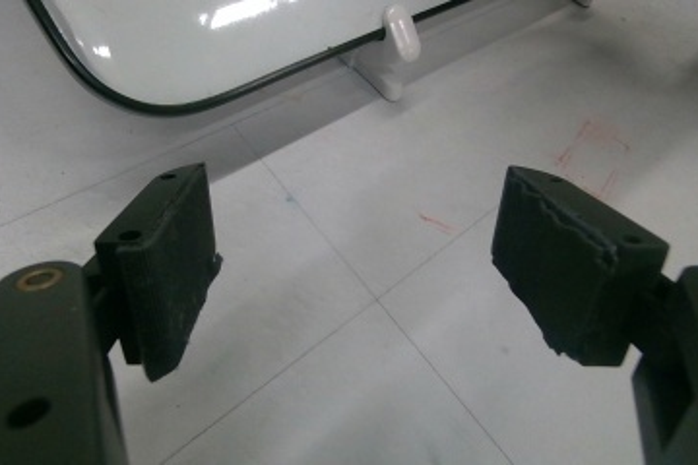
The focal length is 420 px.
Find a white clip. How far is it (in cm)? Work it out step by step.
Position in the image: (379, 55)
Edge pixels: (370, 84), (414, 25)
Size in pixels = √((414 − 370)² + (84 − 25)²) = 74 px
Actual size ≈ 3.3 cm
Distance = focal length × actual size ÷ size in pixels = 420 × 3.3 ÷ 74 = 18.7 cm
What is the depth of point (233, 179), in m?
0.162
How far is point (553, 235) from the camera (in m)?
0.085
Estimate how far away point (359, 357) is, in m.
0.137
